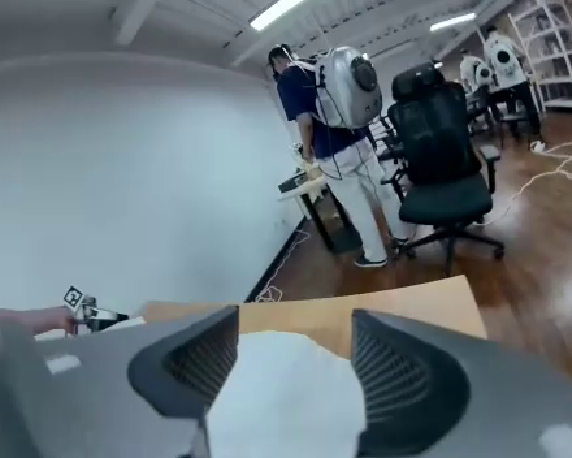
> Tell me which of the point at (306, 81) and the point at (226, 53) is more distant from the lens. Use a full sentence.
Comparing the point at (226, 53) and the point at (306, 81), the more distant object is the point at (226, 53).
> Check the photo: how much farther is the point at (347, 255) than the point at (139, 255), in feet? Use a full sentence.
Depth-wise, the point at (347, 255) exceeds the point at (139, 255) by 1.9 ft.
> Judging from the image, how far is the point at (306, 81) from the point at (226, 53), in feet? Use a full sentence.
The straight-line distance between the point at (306, 81) and the point at (226, 53) is 7.8 ft.
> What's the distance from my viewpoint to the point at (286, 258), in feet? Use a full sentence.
Relative to the camera, the point at (286, 258) sits at a depth of 7.6 ft.
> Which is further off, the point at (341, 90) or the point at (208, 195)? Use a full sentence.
Of the point at (341, 90) and the point at (208, 195), the one farther from the camera is the point at (208, 195).
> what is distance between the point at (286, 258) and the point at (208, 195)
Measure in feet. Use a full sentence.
In the real scene, the point at (286, 258) and the point at (208, 195) are separated by 3.7 ft, point to point.
